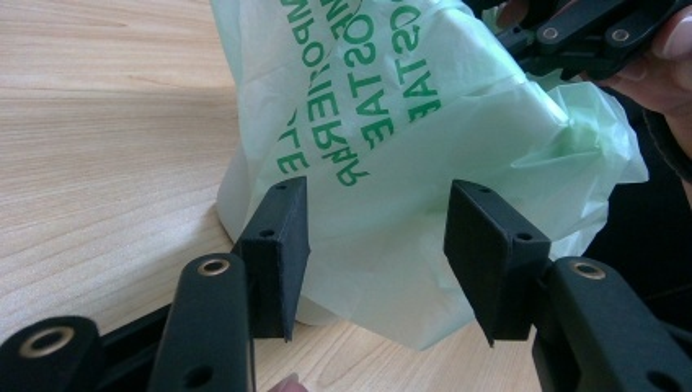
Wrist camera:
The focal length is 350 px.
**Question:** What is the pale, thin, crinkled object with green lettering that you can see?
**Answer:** A plastic bag

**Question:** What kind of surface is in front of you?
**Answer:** A light wood-grain surface

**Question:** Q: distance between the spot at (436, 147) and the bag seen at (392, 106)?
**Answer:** roughly 19 mm

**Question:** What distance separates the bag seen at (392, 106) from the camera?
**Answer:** roughly 112 mm

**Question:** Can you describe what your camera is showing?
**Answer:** Two black gripper jaws are open in front of a pale green plastic bag with green printing on a light wooden surface, with a hand and another black gripper at the upper right.

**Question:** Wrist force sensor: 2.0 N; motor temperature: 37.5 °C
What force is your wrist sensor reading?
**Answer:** 2.0 N

